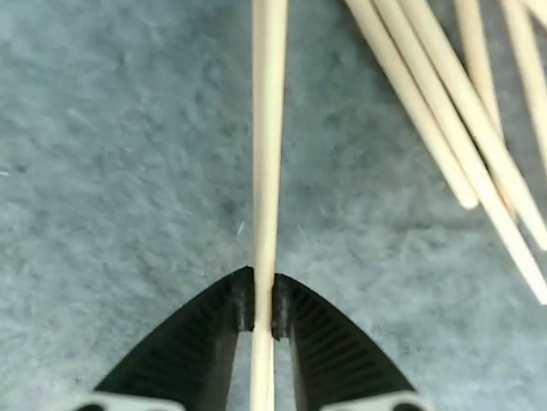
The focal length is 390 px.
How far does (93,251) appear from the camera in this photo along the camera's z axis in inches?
5.24

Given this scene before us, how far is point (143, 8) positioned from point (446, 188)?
0.106 metres

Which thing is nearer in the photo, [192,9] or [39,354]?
[192,9]

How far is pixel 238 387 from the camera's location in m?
0.146

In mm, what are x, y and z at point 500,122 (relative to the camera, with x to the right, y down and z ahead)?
(70, -26, 121)

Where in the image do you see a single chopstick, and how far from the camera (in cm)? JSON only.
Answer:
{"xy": [269, 127], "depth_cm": 11.7}

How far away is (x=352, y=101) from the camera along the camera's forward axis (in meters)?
0.119

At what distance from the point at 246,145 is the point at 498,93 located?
78 millimetres

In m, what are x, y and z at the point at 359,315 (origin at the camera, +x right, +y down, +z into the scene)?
(0.030, 0.039, 0.139)

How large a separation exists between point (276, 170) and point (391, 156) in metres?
0.037

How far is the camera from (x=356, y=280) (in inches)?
5.34

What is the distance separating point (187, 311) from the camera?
0.344ft

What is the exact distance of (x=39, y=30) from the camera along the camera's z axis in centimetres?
11.5

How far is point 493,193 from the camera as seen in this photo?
12.6cm

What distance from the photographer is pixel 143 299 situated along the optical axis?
0.452ft

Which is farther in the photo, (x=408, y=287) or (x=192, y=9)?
(x=408, y=287)

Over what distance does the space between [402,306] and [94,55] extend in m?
0.127
